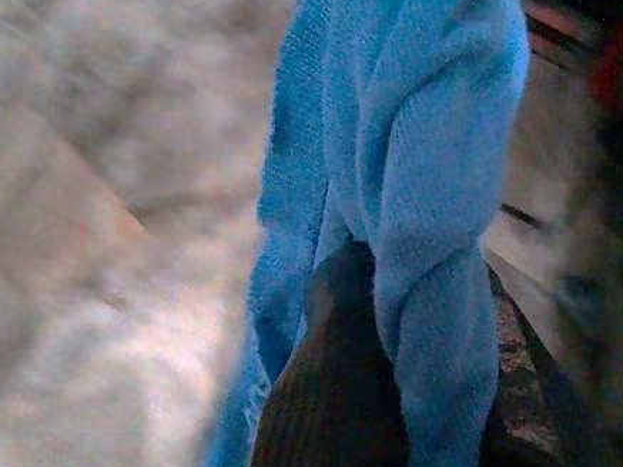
From where the camera sits, does the spot at (401, 274) lie nearer than the spot at (13, 182)? (yes/no)
Answer:
Yes
Depth reading at the spot at (368, 61)? Give it in m. Reply in plain English.
Answer:
About 0.067m.
Which has the larger distance to the camera, the spot at (22, 417) or the spot at (137, 153)? Reply in plain English.
Answer:
Probably the spot at (137, 153).
The spot at (365, 121) is it farther from camera than the spot at (121, 301)? (yes/no)
Answer:
No
Estimate the true distance between the spot at (368, 61) and the spot at (365, 121). Give it in m. Reply in plain English.
Answer:
About 0.007m.
